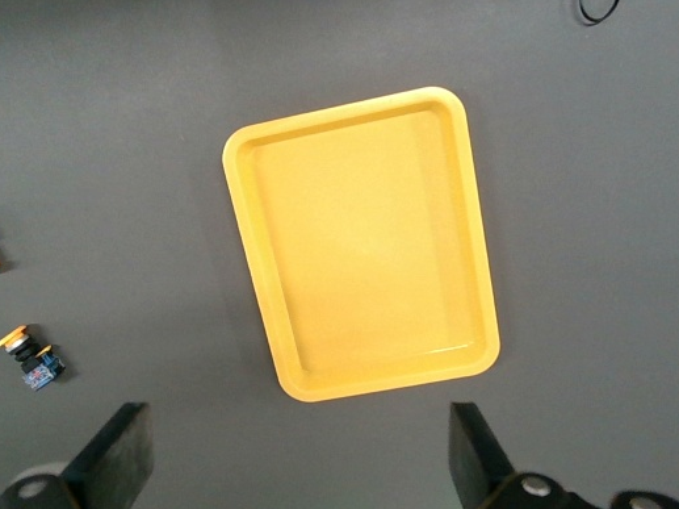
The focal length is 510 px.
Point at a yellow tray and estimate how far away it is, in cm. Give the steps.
Pixel: (359, 240)
Opposite edges: (337, 107), (397, 388)
Size in pixels = √((397 − 337)² + (388 − 107)²) = 287 px
Actual size ≈ 33.5 cm
Distance from the camera = focal length × actual size / size in pixels = 510 × 33.5 / 287 = 59.5 cm
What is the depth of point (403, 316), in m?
0.617
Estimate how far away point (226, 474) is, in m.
0.685
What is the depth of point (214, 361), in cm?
64.8
